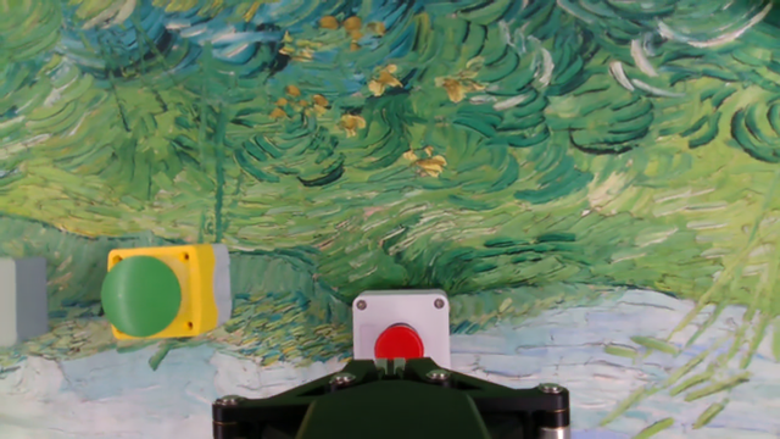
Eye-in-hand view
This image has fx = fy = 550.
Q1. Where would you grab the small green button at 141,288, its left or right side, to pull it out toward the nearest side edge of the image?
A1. Left.

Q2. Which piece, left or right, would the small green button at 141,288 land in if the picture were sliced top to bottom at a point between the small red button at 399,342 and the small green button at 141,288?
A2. Left.

